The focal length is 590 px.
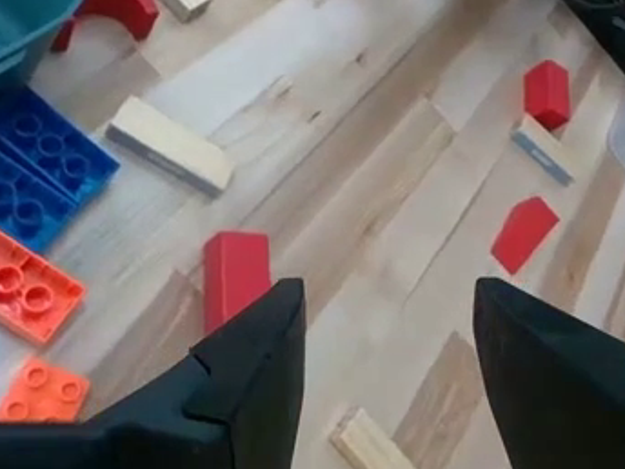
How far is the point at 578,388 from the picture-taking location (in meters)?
0.069

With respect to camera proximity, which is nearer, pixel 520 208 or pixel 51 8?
pixel 51 8

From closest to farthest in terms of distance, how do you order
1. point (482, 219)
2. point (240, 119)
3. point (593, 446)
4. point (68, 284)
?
point (593, 446), point (68, 284), point (240, 119), point (482, 219)

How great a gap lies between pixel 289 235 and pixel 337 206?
46 mm

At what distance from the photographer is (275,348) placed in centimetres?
7.8

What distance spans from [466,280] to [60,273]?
29.5 centimetres

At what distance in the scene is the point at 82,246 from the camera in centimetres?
33.0

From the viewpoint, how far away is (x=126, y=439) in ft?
0.124

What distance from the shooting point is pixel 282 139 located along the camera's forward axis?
1.364 feet

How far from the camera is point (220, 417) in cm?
6.0

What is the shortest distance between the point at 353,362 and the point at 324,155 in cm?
14.8

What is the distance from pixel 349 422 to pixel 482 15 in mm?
426

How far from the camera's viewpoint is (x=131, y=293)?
335 millimetres

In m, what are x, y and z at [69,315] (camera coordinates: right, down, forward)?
(-0.128, 0.042, 0.317)

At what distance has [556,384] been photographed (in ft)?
0.244

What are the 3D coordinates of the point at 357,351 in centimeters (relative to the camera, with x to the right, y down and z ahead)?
(3.0, 7.8, 39.5)

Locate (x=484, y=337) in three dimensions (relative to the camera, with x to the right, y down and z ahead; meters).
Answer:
(0.029, 0.017, 0.100)

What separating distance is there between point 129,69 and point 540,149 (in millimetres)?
369

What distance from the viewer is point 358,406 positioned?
0.385 meters

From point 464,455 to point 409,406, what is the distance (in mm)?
55

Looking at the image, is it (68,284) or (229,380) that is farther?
(68,284)

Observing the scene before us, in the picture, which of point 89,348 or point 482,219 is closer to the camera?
point 89,348

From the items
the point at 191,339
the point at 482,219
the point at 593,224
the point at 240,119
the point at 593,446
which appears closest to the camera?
the point at 593,446
